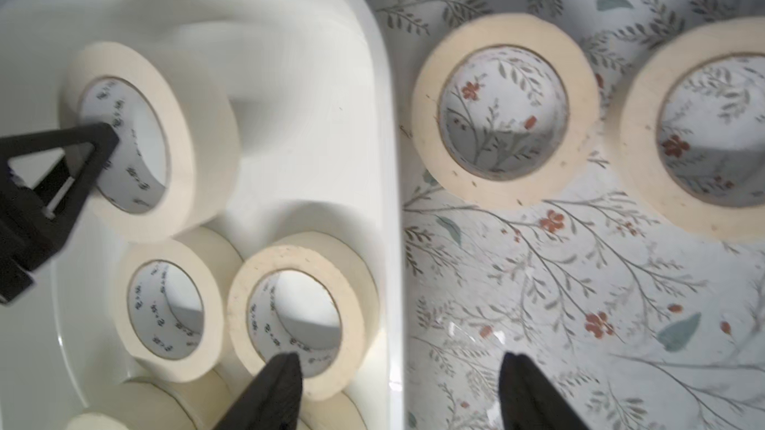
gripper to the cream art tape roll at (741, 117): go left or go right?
right
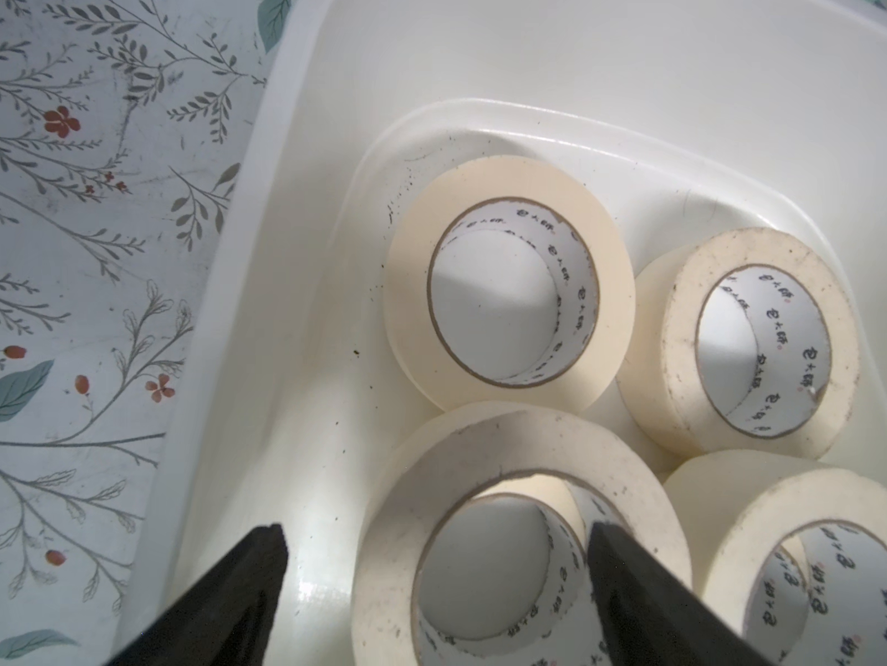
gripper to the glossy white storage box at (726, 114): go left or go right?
right
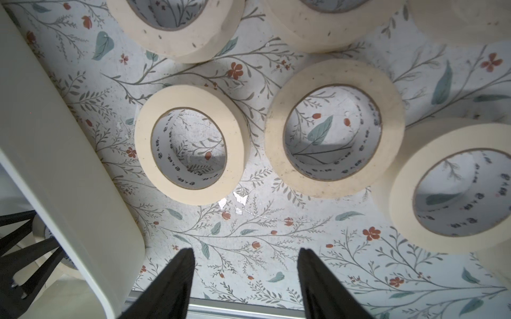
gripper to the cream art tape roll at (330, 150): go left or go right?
right
